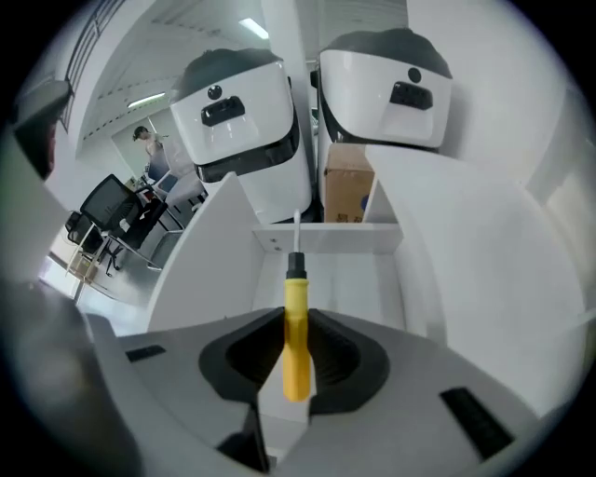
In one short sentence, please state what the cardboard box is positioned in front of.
The cardboard box is in front of the white machines with dark tops.
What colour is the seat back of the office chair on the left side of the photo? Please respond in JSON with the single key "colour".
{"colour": "black"}
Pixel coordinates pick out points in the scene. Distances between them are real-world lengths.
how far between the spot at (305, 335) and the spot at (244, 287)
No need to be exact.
Approximately 7 in
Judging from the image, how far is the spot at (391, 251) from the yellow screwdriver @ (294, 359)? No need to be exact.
Approximately 11 in
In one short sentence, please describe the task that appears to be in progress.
The gripper appears to be holding a screwdriver over a white compartment, either picking it up or putting it down.
